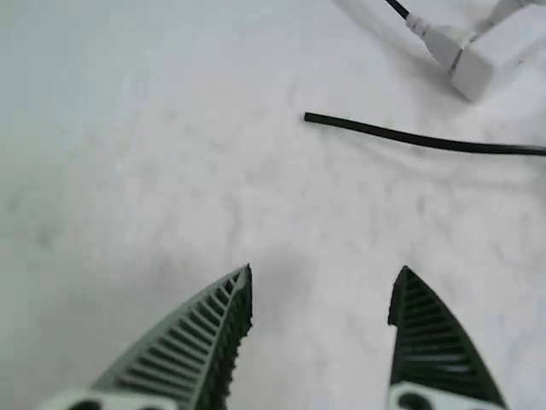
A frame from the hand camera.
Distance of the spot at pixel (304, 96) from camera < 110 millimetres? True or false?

False.

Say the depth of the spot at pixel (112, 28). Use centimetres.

Approximately 23.8 centimetres.

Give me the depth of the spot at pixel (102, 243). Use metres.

Estimated at 0.176 metres.

